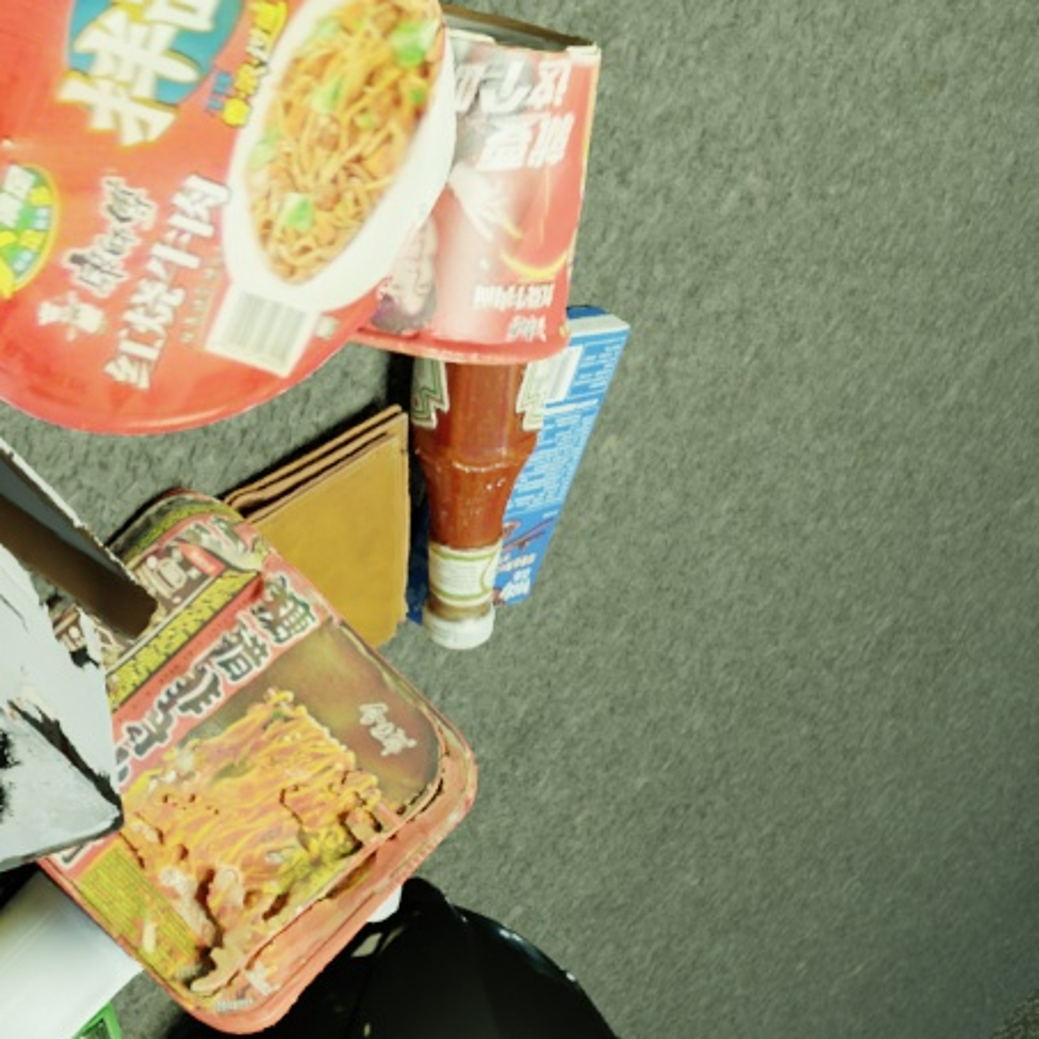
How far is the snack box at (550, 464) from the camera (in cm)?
102.9
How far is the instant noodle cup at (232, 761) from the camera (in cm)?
88.8
